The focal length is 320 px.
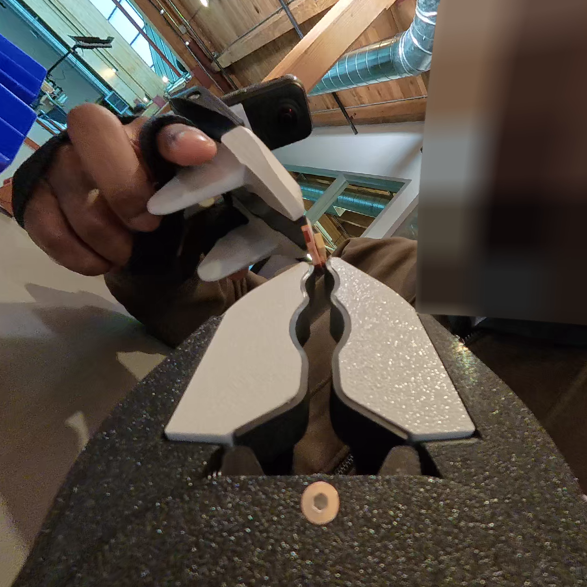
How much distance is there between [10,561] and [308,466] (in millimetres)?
150

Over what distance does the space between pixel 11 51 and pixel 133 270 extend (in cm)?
69.6

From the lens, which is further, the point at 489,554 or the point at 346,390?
the point at 346,390

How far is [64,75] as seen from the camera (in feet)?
16.886

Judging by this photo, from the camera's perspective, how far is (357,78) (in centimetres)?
236.9

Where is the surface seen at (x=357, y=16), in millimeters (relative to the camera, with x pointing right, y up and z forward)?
(368, 1541, 1699)

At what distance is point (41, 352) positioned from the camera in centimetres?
21.2

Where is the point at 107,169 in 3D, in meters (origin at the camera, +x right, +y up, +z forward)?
(-0.082, 0.056, 0.150)

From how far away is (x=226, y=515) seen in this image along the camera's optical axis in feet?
0.165

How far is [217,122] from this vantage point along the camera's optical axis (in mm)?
158

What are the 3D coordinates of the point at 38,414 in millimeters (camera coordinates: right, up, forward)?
(-123, -59, 171)

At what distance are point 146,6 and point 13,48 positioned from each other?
585.2cm

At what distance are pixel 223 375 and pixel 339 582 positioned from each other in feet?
0.153

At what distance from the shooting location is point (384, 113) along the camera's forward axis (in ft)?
11.208

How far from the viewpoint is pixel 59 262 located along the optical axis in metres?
0.183

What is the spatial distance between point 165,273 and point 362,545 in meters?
0.261

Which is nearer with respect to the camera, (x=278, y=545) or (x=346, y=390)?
(x=278, y=545)

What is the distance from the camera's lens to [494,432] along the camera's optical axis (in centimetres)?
6.1

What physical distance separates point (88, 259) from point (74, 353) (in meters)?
0.086

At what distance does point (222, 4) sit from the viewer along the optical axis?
4222 millimetres
